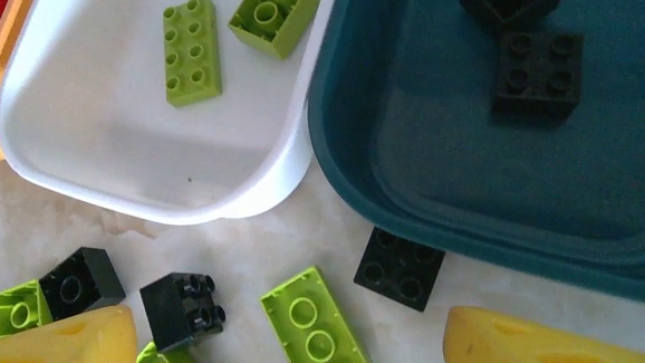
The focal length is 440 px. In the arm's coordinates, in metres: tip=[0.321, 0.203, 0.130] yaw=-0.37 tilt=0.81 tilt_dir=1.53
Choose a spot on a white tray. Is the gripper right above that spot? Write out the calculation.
White tray: at (90, 130)
Where the gripper would land: (374, 314)
Error right in the picture ≈ -0.161 m
Error up in the picture ≈ 0.106 m
Picture right, in the arm's axes = (cos(yaw), sin(yaw)) = (cos(-0.37), sin(-0.37)) = (0.932, -0.362)
Picture up, in the arm's axes = (-sin(yaw), cos(yaw)) = (0.362, 0.932)
Move = error right × picture right + error up × picture up = -0.161 × (0.932, -0.362) + 0.106 × (0.362, 0.932) = (-0.112, 0.157) m
Goal = tip + move = (0.321, 0.203) + (-0.112, 0.157) = (0.209, 0.360) m
Distance to move = √((-0.112)² + 0.157²) = 0.193 m
Lined up (within 0.02 m)? 0.193 ≥ 0.02, so no
